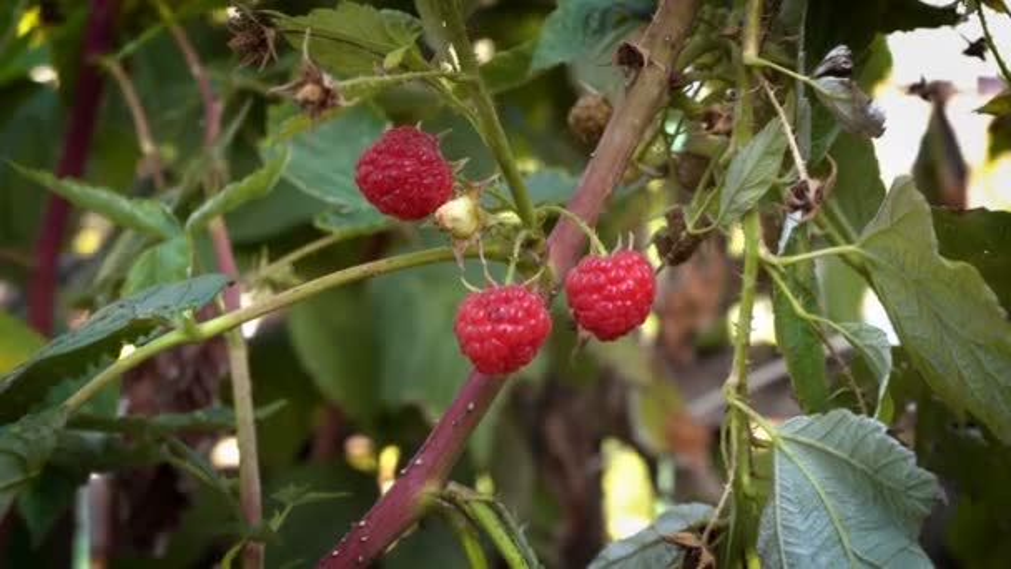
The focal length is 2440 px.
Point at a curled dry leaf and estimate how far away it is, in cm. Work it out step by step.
Location: (847, 95)
Edge pixels: (825, 55), (875, 137)
Size in the image = sqrt((875 - 825)**2 + (137 - 55)**2) = 96 px
True size ~ 1.9 cm
Distance = focal length * true size / size in the image = 2440 * 1.9 / 96 = 48.3 cm
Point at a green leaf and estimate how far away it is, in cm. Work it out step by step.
Location: (168, 421)
Edge pixels: (69, 426), (285, 405)
Size in the image = sqrt((285 - 69)**2 + (426 - 405)**2) = 217 px
True size ~ 5.0 cm
Distance = focal length * true size / size in the image = 2440 * 5.0 / 217 = 56.2 cm
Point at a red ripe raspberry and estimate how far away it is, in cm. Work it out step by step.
Location: (404, 173)
Edge pixels: (361, 155), (451, 195)
Size in the image = sqrt((451 - 361)**2 + (195 - 155)**2) = 98 px
True size ~ 1.9 cm
Distance = focal length * true size / size in the image = 2440 * 1.9 / 98 = 47.3 cm
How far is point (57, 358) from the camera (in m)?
0.49
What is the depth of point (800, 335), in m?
0.50
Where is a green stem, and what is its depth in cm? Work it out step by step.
Location: (256, 313)
Edge pixels: (64, 403), (506, 253)
Size in the image = sqrt((506 - 64)**2 + (403 - 253)**2) = 467 px
True size ~ 9.4 cm
Distance = focal length * true size / size in the image = 2440 * 9.4 / 467 = 49.1 cm
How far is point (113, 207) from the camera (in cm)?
56.5
